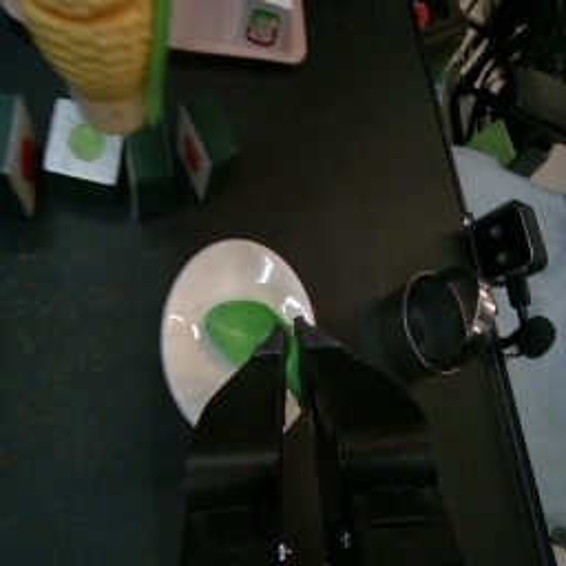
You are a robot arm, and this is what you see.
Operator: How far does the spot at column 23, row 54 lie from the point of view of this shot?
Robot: about 0.223 m
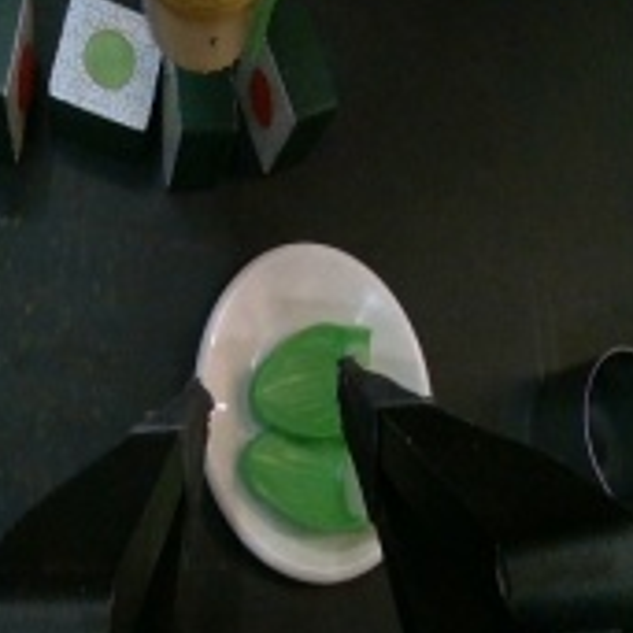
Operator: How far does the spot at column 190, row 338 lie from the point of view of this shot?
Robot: about 0.221 m
